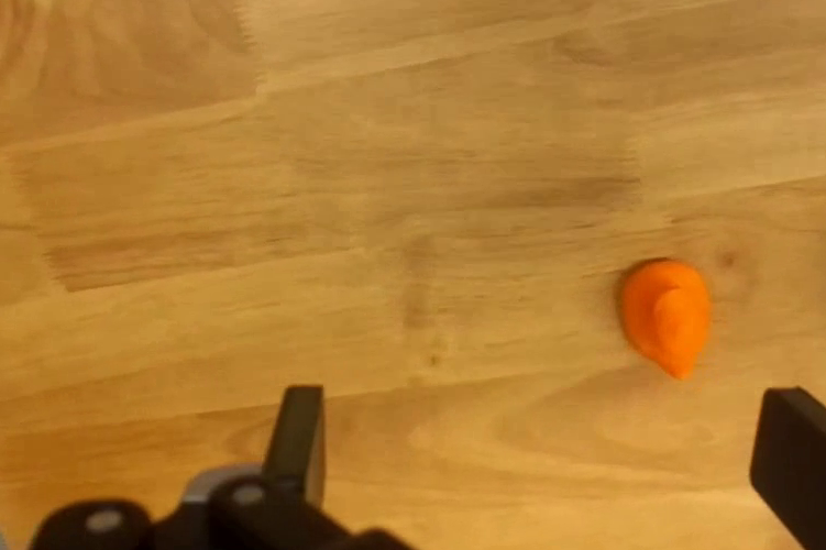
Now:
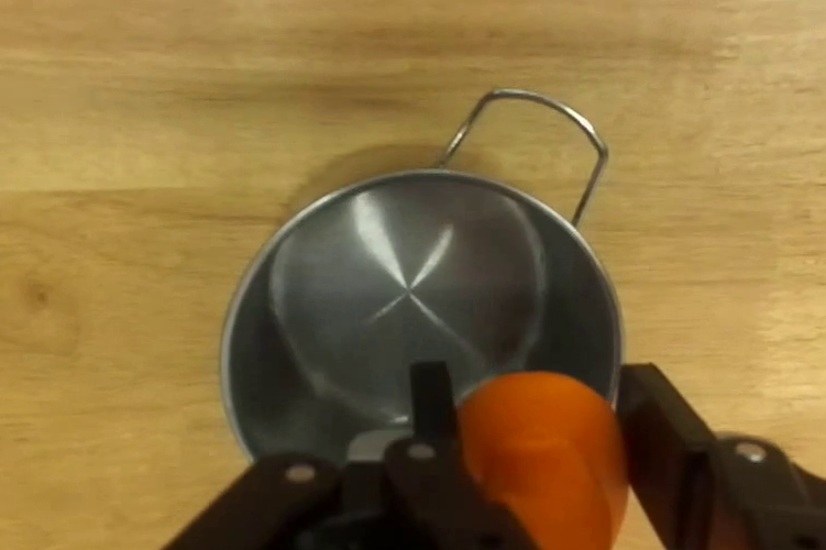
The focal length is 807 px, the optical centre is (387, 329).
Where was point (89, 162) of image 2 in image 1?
[779, 163]
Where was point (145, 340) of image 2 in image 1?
[803, 285]
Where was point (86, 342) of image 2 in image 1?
[758, 291]
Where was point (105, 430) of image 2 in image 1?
[763, 353]
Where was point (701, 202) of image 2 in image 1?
out of view
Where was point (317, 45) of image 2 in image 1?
out of view
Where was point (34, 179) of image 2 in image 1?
[737, 181]
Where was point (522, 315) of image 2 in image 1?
out of view
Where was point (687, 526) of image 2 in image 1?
on the gripper
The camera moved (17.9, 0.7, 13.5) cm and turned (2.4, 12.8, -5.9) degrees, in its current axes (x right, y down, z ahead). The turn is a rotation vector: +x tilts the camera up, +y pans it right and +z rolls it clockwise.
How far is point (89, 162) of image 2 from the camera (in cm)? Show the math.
Same point in image 1: (779, 163)
Lens distortion: small
Corrected for the turn = (779, 163) rotated by (-2.4, -12.8, 5.9) degrees = (585, 238)
Parallax in x = 585 - 89 = 496 px
Pixels from centre = 585 - 387 = 198 px
Depth = (focal length * move right - pixels from centre * move ahead) / parallax = (807 * 17.9 - 198 * 13.5) / 496 = (14445.3 - 2673) / 496 = 11772.3 / 496 = 23.7 cm
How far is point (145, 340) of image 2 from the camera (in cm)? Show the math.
Same point in image 1: (803, 285)
Lens distortion: small
Corrected for the turn = (803, 285) rotated by (-2.4, -12.8, 5.9) degrees = (596, 352)
Parallax in x = 596 - 145 = 451 px
Pixels from centre = 596 - 387 = 209 px
Depth = (focal length * move right - pixels from centre * move ahead) / parallax = (807 * 17.9 - 209 * 13.5) / 451 = (14445.3 - 2821.5) / 451 = 11623.8 / 451 = 25.8 cm
